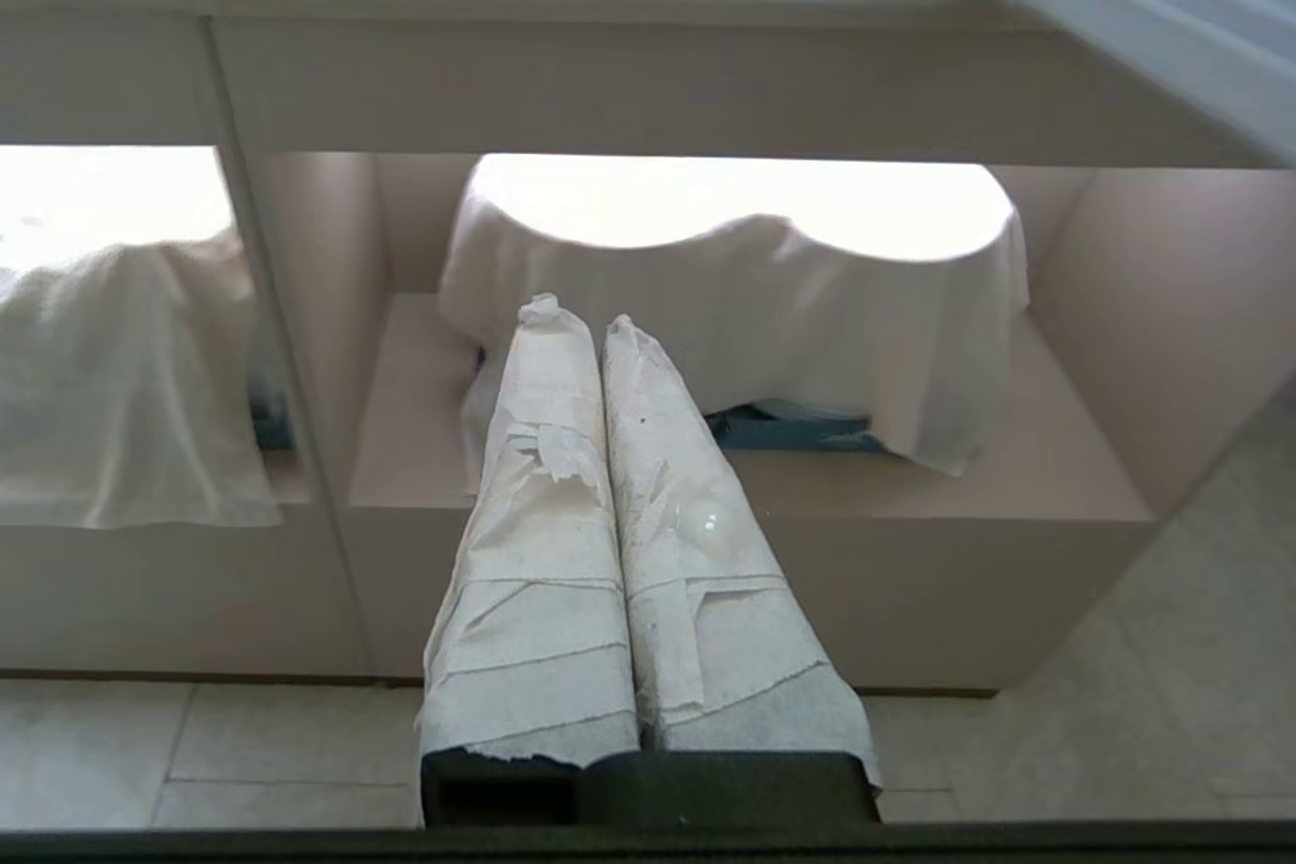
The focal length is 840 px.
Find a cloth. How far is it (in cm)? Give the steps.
Position in the image: (820, 277)
Edges: (464, 201), (1009, 330)
Apparent span = sqrt((1009 - 464)^2 + (330 - 201)^2) = 560 px
Physical span: about 52.6 cm
Depth = focal length * physical span / apparent span = 840 * 52.6 / 560 = 78.9 cm
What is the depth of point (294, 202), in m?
0.631
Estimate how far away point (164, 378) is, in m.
0.784
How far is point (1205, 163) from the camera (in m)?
0.545
